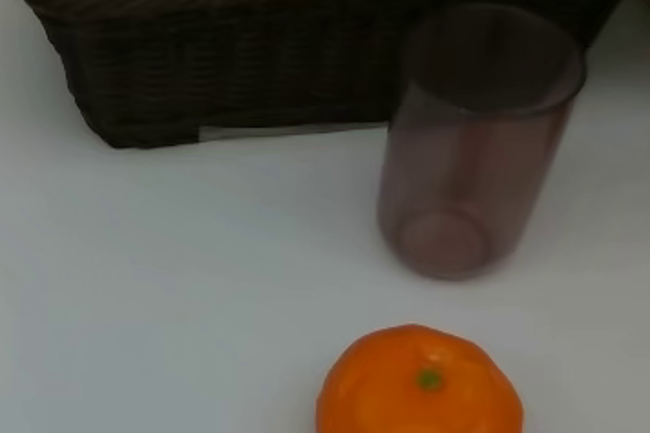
Estimate the actual length of the cup. (in inches) No need to be exact. Just the number.
5

Tell me: the dark basket or the orange, which is nearer the camera?
orange

Report the depth value at the cup. (in inches) No need to be exact. Just the number.
17

